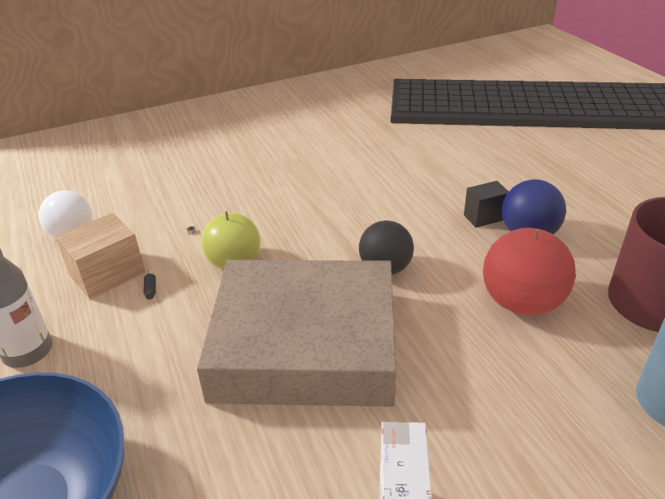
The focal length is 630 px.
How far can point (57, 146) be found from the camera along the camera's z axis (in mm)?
899

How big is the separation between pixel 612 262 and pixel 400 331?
0.818 feet

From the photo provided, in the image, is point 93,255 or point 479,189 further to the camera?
point 479,189

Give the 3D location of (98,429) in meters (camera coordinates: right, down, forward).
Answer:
(-0.182, 0.140, 0.491)

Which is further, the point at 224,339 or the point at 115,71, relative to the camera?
the point at 115,71

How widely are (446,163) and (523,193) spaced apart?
18.4cm

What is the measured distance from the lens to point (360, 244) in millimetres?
643

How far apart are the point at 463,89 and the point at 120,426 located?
2.376 feet

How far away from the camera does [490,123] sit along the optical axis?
2.973 ft

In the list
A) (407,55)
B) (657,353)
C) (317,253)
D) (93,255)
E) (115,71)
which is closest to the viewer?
(657,353)

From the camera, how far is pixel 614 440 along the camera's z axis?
0.498m

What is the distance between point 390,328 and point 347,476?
0.125 meters

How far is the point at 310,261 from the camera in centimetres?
61.1

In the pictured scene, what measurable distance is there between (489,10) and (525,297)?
2.510ft

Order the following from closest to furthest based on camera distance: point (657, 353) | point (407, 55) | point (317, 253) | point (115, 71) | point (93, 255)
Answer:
point (657, 353) → point (93, 255) → point (317, 253) → point (115, 71) → point (407, 55)

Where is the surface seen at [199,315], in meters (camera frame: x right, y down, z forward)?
(-0.130, 0.065, 0.622)

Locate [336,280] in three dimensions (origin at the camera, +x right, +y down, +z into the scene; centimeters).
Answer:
(0.3, 2.9, 58.8)

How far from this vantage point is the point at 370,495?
46.8 centimetres

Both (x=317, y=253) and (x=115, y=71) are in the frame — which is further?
(x=115, y=71)

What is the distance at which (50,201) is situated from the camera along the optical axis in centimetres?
69.0

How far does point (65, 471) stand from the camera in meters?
0.485

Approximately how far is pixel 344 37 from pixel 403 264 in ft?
1.865

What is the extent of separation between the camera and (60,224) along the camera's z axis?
0.688 metres
